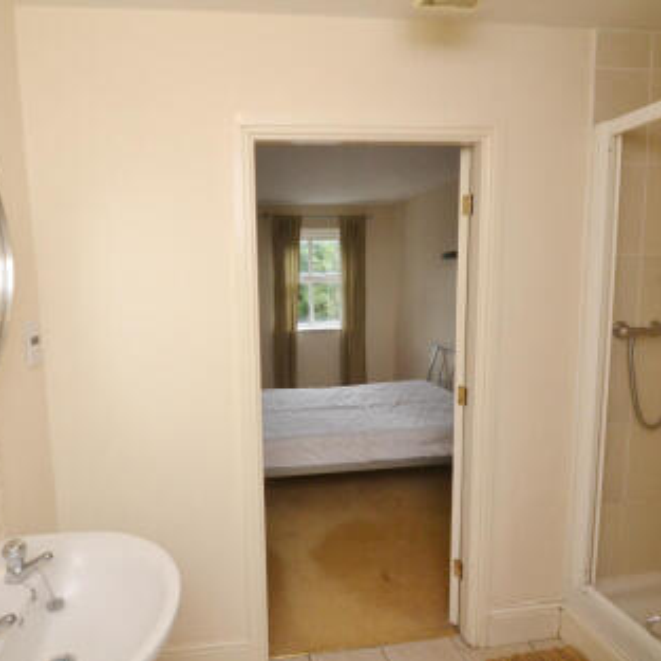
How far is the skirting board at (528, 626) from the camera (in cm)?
171.3
